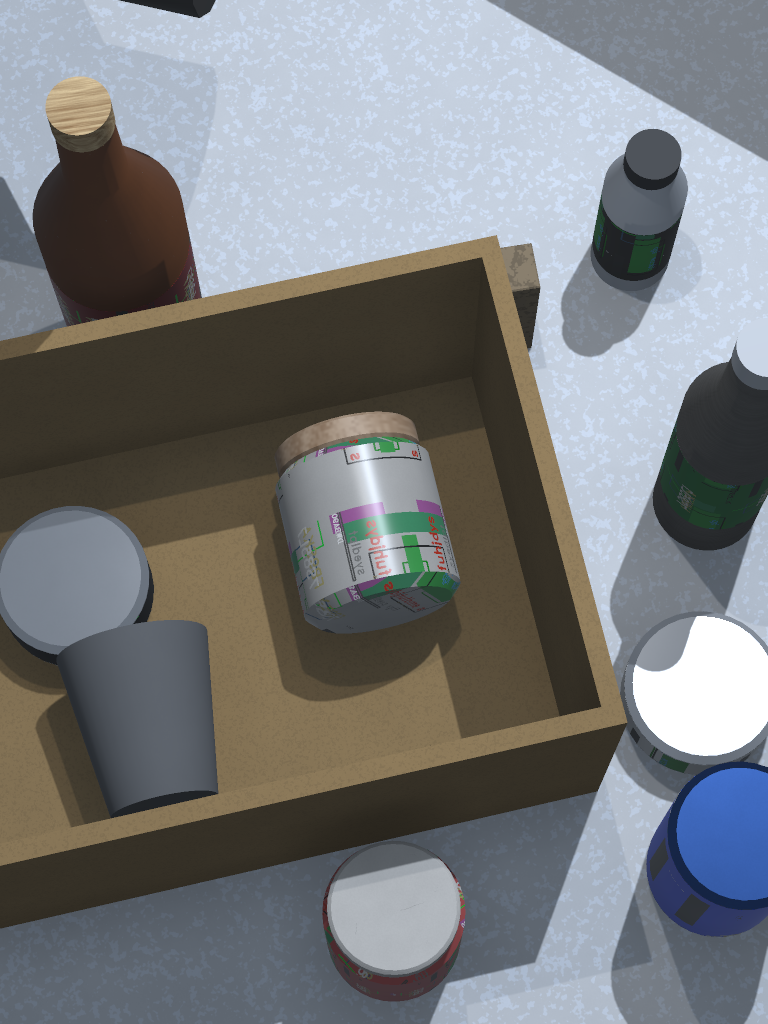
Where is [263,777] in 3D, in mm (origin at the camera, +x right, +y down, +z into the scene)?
(-66, 145, 1262)

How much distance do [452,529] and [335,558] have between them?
11.1cm

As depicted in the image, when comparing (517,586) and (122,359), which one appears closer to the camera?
(122,359)

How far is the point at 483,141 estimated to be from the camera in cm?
138.3

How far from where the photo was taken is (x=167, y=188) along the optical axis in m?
1.154

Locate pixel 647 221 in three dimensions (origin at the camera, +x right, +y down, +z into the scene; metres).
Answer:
(0.144, -0.159, 1.264)

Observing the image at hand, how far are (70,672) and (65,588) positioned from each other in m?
0.061

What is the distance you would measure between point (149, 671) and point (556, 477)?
23.8cm

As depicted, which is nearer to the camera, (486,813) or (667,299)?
(486,813)

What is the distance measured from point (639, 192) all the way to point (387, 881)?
1.294 feet

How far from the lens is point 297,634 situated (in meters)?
1.287

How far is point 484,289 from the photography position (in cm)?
119.3

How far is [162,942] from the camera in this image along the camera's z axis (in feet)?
4.062

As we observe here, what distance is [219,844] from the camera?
1.156 metres

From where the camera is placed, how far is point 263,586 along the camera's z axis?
129.6 centimetres

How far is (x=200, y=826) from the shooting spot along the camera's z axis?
1102 millimetres

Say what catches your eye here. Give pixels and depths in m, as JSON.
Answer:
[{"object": "can", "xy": [72, 579], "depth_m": 1.261}, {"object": "bottle", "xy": [639, 212], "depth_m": 1.260}]
